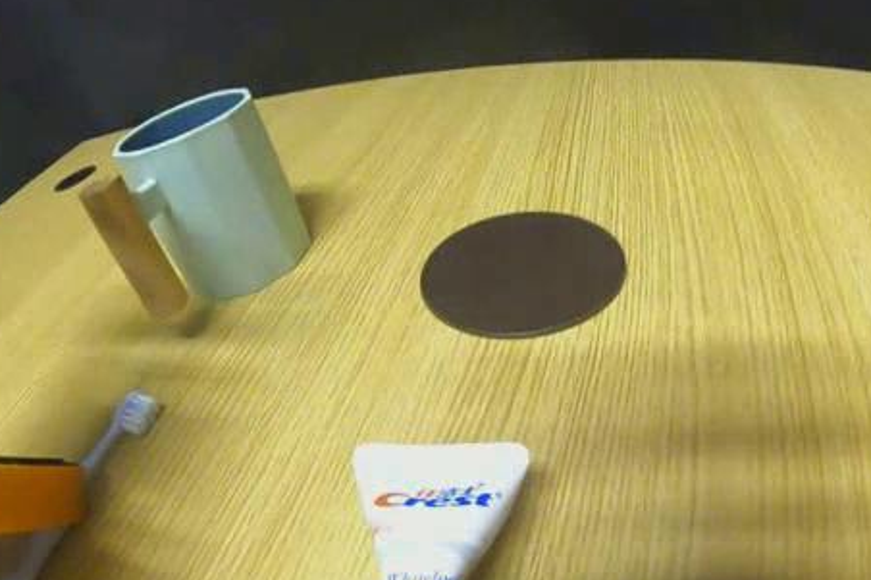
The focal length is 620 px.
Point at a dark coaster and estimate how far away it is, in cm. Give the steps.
Position in the image: (527, 270)
Edge pixels: (422, 274), (625, 274)
Size in pixels = 625 - 422 = 203 px
Actual size ≈ 8.7 cm
Distance from the camera = focal length × actual size / size in pixels = 620 × 8.7 / 203 = 26.6 cm
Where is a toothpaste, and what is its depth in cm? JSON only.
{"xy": [432, 488], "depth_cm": 17.2}
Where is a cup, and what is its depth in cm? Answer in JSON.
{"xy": [201, 184], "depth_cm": 25.6}
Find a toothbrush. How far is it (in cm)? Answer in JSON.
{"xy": [141, 405], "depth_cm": 24.8}
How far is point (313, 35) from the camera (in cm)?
48.4
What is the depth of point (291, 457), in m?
0.21
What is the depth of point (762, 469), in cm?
16.3
